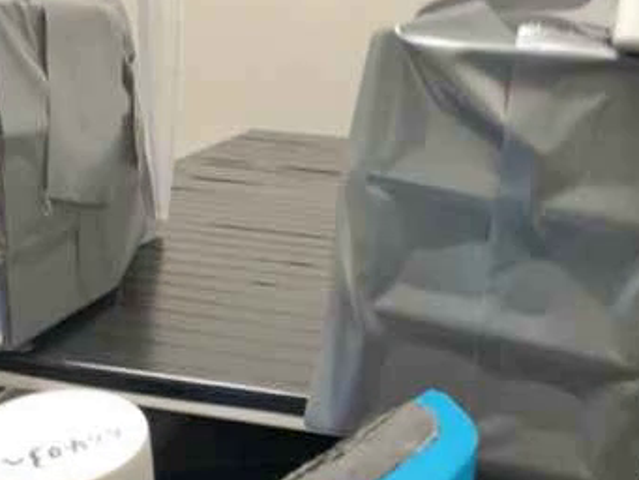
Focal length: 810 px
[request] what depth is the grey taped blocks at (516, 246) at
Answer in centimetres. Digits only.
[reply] 20.0
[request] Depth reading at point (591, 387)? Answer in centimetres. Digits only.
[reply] 20.5
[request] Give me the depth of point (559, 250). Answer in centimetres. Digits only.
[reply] 19.7
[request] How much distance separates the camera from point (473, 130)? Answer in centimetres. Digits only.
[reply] 19.5
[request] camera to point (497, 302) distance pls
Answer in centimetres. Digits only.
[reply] 20.6
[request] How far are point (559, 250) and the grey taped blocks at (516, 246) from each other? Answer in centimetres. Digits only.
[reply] 1.0
